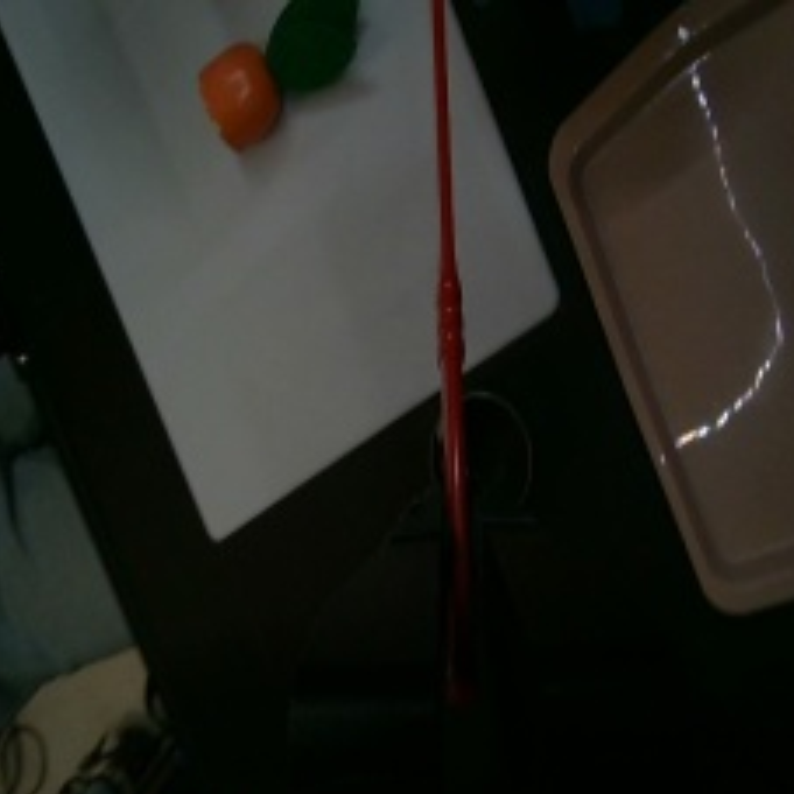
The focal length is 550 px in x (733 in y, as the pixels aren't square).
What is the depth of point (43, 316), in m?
0.438
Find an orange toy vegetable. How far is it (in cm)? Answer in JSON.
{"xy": [239, 89], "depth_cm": 31.3}
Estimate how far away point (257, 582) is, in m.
0.395
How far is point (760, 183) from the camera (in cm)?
25.8
